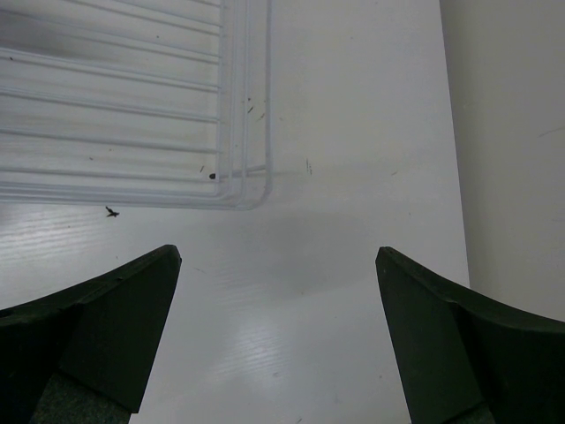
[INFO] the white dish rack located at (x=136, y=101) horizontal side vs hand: left
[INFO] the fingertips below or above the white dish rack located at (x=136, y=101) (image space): below
